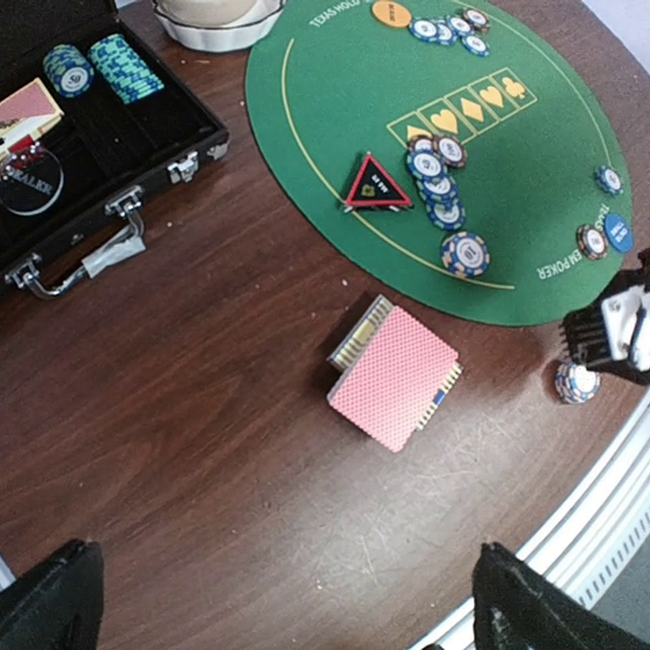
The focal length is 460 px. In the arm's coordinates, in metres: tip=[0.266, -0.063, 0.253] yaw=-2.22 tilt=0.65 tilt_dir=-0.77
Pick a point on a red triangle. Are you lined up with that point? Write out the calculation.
Red triangle: pixel (371, 176)
Where the gripper would land if it went straight down: (253, 479)
Error right in the picture ≈ 0.097 m
Error up in the picture ≈ 0.254 m
Picture right, in the arm's axes = (cos(yaw), sin(yaw)) = (cos(-2.22), sin(-2.22)) = (-0.605, -0.797)
Picture up, in the arm's axes = (-sin(yaw), cos(yaw)) = (0.797, -0.605)
Move = error right × picture right + error up × picture up = 0.097 × (-0.605, -0.797) + 0.254 × (0.797, -0.605) = (0.144, -0.231) m
New position = tip + move = (0.266, -0.063) + (0.144, -0.231) = (0.410, -0.294) m
Distance to move = √(0.144² + (-0.231)²) = 0.272 m
Lined up (within 0.02 m)? 0.272 ≥ 0.02, so no
